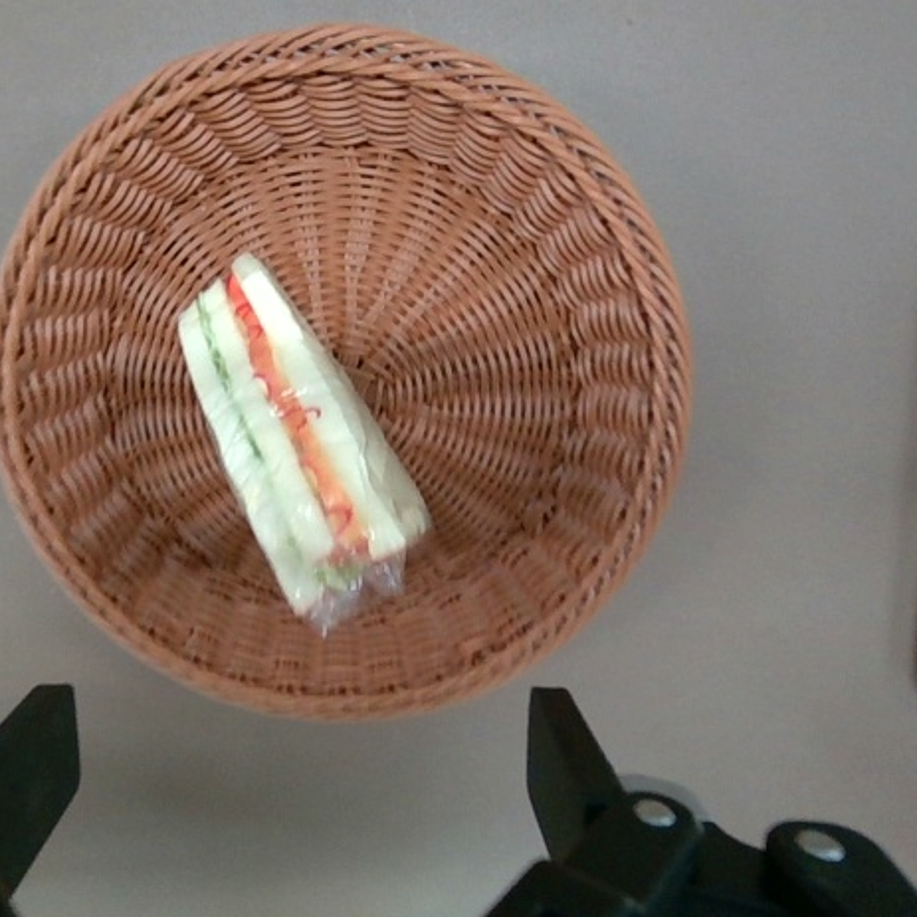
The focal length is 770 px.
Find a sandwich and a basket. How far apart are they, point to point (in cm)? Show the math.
Sandwich: at (302, 442), depth ≈ 27.8 cm
Basket: at (559, 363), depth ≈ 35.5 cm
Difference in the image plane ≈ 11.8 cm
Depth difference = 35.5 − 27.8 = 7.7 cm
Total distance = √(difference in the image plane² + depth difference²) = √(11.8² + 7.7²) = 14.1 cm
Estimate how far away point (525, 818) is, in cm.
44.1
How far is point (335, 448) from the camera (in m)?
0.27
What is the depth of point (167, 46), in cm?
33.1
